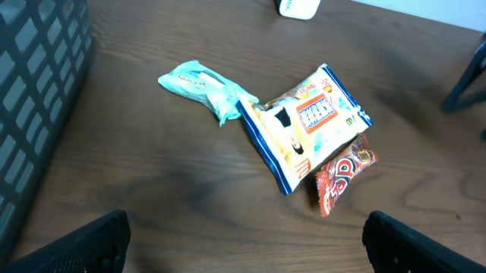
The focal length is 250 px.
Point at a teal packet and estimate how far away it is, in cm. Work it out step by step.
Pixel: (193, 80)
Opposite edges: (175, 68), (241, 113)
Size in pixels = sqrt((241 - 175)^2 + (113 - 68)^2) = 80 px
Actual size: about 11.3 cm
Distance from the camera = focal length * actual size / size in pixels = 250 * 11.3 / 80 = 35.3 cm
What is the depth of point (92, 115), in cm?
30.3
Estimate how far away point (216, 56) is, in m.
0.417
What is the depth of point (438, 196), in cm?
40.4
